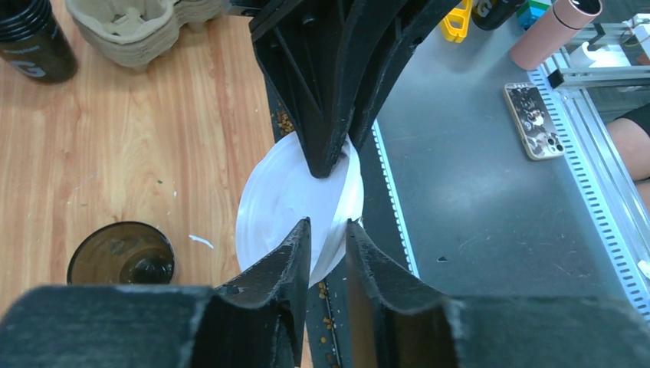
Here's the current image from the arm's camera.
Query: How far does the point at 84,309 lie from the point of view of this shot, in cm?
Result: about 3.2 centimetres
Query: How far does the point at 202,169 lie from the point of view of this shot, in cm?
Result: about 44.3 centimetres
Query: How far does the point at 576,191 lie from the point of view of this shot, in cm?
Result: about 56.0 centimetres
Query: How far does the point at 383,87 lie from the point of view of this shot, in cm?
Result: about 15.8 centimetres
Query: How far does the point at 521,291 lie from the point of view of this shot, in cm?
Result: about 47.6 centimetres
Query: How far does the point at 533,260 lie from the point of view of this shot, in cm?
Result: about 49.9 centimetres
